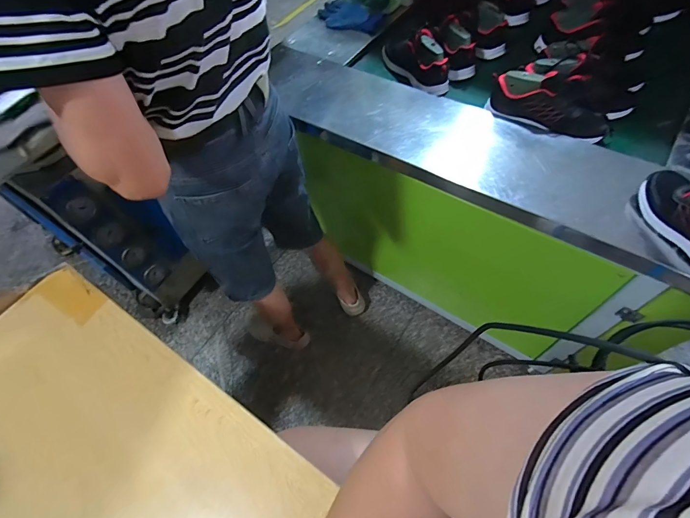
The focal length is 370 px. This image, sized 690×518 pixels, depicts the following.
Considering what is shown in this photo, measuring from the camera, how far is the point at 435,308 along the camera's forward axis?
130.0 centimetres

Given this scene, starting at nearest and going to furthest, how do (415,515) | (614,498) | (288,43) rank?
(614,498)
(415,515)
(288,43)

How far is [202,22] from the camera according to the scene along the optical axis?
0.389 metres

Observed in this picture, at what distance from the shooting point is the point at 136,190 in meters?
0.421

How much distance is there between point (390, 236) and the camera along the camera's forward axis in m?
1.163

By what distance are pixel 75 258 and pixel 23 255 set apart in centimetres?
52.6

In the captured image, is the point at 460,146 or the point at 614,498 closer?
the point at 614,498

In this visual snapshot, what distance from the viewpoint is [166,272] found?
1301 mm

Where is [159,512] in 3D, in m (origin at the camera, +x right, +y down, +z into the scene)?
(-0.241, 0.330, 0.473)

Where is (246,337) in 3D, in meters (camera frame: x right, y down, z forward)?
(-0.377, 0.302, 1.395)

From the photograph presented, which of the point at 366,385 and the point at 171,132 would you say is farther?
the point at 366,385

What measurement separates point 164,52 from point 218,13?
3.17 inches

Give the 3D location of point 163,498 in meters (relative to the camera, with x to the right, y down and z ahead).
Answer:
(-0.241, 0.318, 0.482)

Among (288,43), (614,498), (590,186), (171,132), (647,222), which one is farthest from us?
(288,43)

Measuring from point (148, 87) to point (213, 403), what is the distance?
16.39 inches

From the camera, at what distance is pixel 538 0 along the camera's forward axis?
1.178m

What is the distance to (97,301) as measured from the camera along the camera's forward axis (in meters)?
0.632

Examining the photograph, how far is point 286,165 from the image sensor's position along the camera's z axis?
0.702 metres

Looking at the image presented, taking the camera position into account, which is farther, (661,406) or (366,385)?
(366,385)

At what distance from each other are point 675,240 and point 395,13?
3.312 feet

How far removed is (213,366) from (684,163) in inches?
57.67

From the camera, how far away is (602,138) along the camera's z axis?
79.4 centimetres

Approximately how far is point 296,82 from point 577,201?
748 mm
